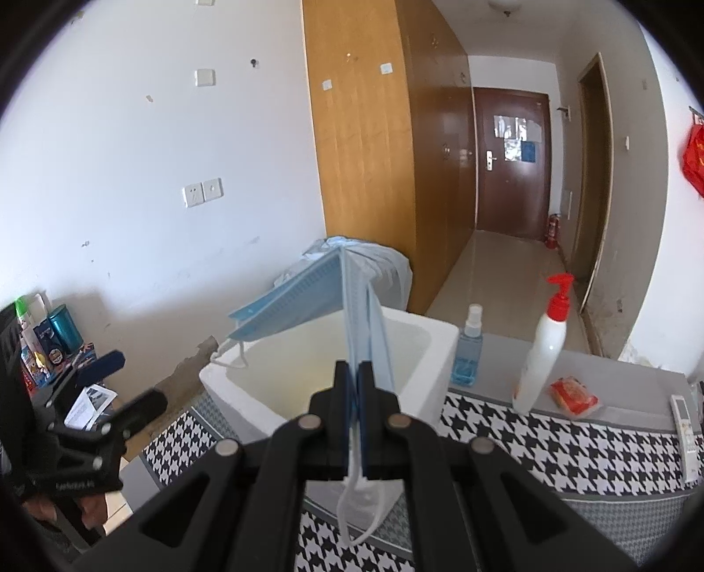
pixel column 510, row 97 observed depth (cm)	223
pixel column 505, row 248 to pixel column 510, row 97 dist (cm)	204
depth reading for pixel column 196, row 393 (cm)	106
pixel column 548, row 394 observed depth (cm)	31
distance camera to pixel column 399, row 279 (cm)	136
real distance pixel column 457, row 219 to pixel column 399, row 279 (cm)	131
